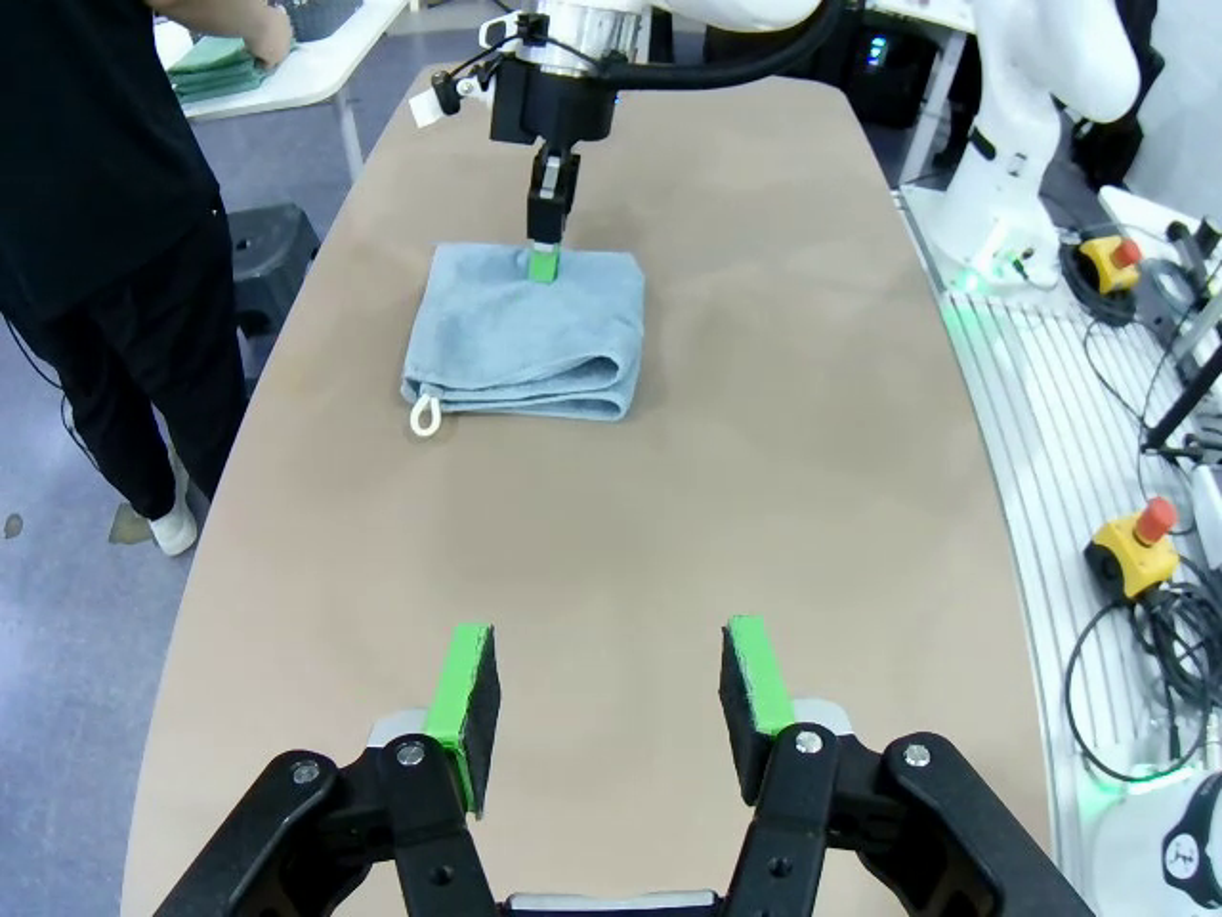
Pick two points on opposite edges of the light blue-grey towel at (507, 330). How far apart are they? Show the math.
Actual size ≈ 17.9 cm
Edge pixels: (415, 325), (640, 339)
Size in pixels = sqrt((640 - 415)^2 + (339 - 325)^2) = 225 px
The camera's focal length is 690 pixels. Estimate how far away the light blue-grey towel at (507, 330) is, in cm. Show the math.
Depth = focal length * actual size / size in pixels = 690 * 17.9 / 225 = 54.9 cm
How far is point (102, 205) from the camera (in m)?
0.604
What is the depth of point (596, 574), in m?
0.443
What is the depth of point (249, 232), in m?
1.378
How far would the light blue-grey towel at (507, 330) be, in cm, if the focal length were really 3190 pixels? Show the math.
Depth = focal length * actual size / size in pixels = 3190 * 17.9 / 225 = 253.8 cm
